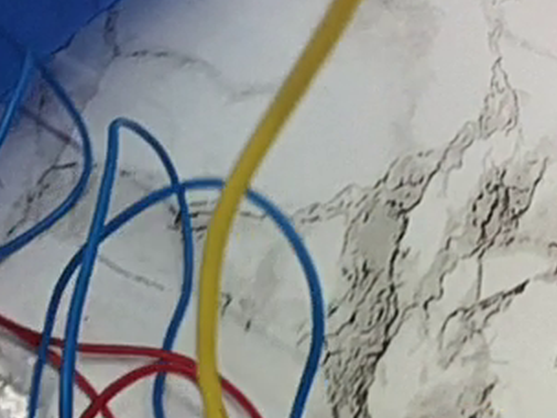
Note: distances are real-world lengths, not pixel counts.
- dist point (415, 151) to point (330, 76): 3.3 centimeters
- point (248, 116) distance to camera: 16.0 centimeters
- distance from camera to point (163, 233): 13.9 centimeters
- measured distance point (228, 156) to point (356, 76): 4.8 centimeters
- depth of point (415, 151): 16.2 centimeters
